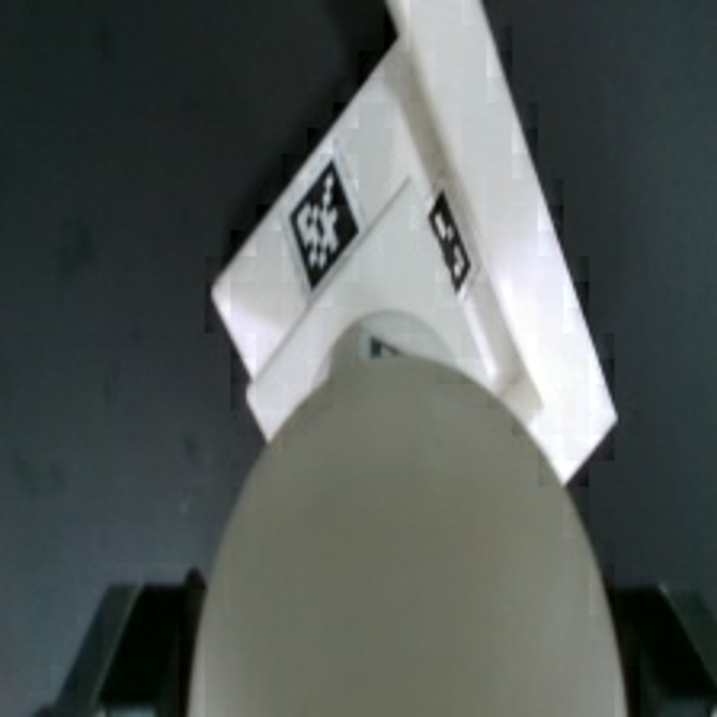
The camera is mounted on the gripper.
Is the gap between the camera and pixel (88, 392) smaller than 0.3 m?
A) Yes
B) No
A
Checking: how far is pixel (468, 360) from my camera right now?
A) 0.205 m
B) 0.144 m
B
How far does pixel (212, 491) lie from the point of view of this shot?
A) 0.215 m
B) 0.333 m
A
